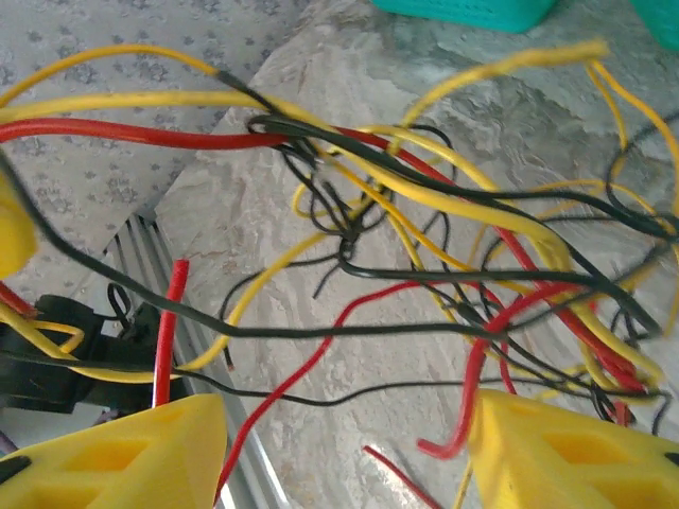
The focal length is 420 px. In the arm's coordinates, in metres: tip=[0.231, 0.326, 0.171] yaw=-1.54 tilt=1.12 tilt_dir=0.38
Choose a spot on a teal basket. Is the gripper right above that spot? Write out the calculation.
Teal basket: pixel (515, 16)
Where the gripper would land: (531, 465)
Error right in the picture ≈ 0.069 m (measured parallel to the ground, though from here the point appears left of the landing spot)
Error up in the picture ≈ 0.275 m
Picture right, in the arm's axes = (cos(yaw), sin(yaw)) = (cos(-1.54), sin(-1.54)) = (0.031, -1.000)
Picture up, in the arm's axes = (-sin(yaw), cos(yaw)) = (1.000, 0.031)
Move = error right × picture right + error up × picture up = 0.069 × (0.031, -1.000) + 0.275 × (1.000, 0.031) = (0.277, -0.060) m
Goal = tip + move = (0.231, 0.326) + (0.277, -0.060) = (0.508, 0.266) m
Length of the move = √(0.277² + (-0.060)²) = 0.283 m
Lined up (within 0.02 m)? 0.283 ≥ 0.02, so no
